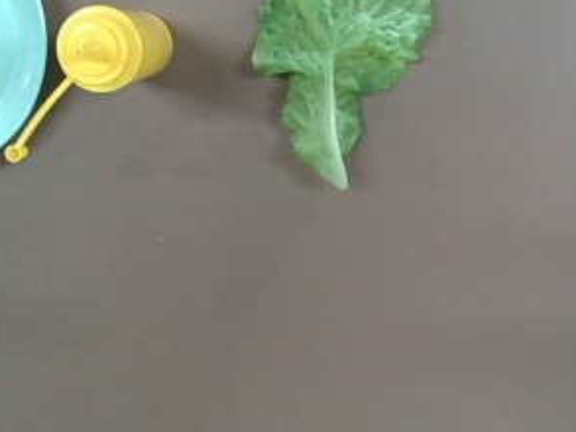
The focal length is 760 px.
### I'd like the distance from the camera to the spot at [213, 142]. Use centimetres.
It's 57.5 cm away.

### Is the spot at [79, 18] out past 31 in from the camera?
No

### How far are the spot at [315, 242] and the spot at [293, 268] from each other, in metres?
Roughly 0.027 m in a straight line.

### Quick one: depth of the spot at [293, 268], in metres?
0.596 m from the camera.

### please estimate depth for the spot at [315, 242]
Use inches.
Roughly 23.2 in from the viewpoint.

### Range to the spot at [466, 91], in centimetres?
55.9 cm, roughly.

